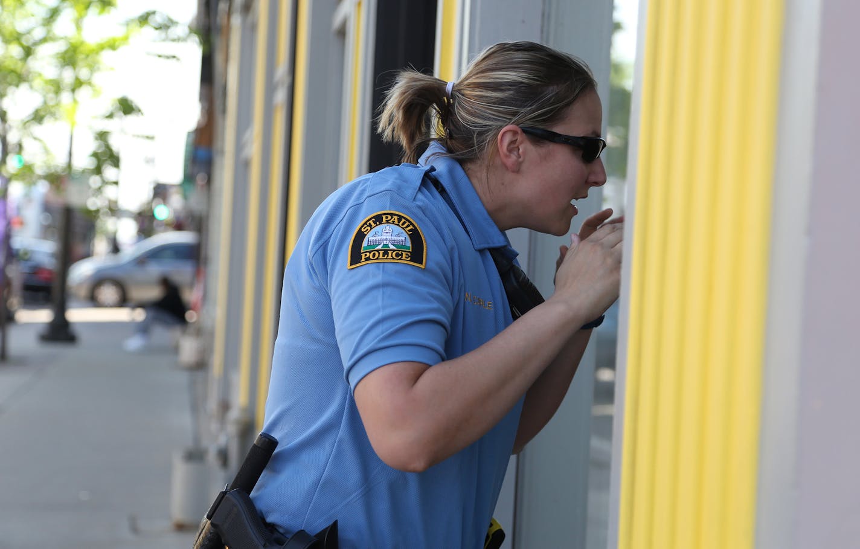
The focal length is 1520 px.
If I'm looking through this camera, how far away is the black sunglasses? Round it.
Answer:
Approx. 2.0 m
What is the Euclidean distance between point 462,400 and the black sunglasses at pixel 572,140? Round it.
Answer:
Approx. 0.5 m
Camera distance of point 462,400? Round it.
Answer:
Approx. 1.7 m
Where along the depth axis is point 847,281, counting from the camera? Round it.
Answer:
Approx. 1.5 m
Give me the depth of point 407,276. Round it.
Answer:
Approx. 1.8 m
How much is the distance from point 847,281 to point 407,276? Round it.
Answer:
Approx. 0.5 m
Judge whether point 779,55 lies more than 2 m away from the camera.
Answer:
No
